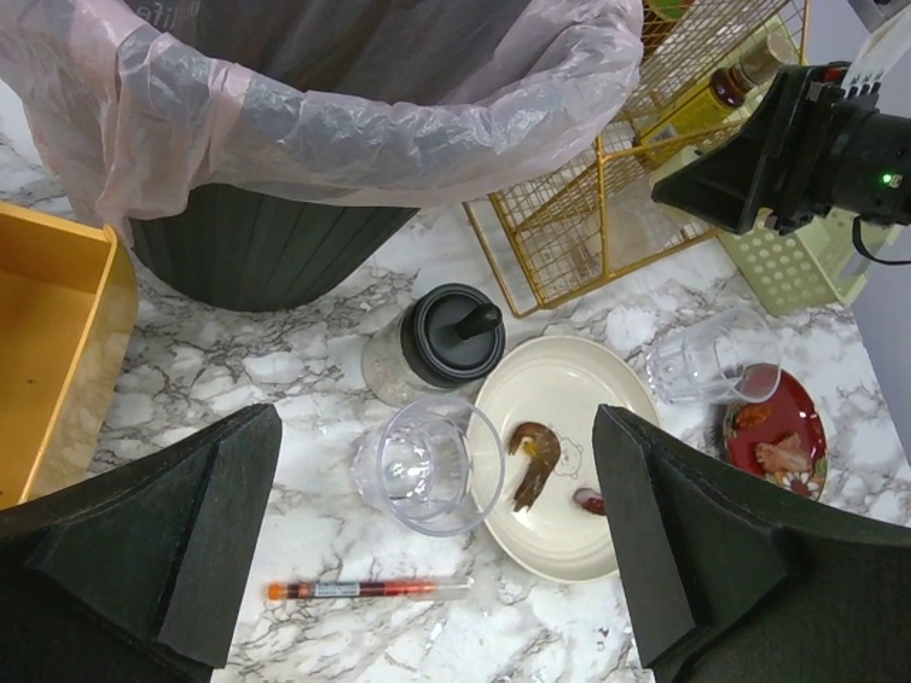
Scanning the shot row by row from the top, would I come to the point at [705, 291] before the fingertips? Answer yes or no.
Yes.
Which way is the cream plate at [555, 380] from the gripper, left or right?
Right.
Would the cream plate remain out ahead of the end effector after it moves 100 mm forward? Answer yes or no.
Yes.
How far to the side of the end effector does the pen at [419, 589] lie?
22 mm left.
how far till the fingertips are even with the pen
41 mm.
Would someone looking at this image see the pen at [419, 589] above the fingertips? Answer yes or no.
No.
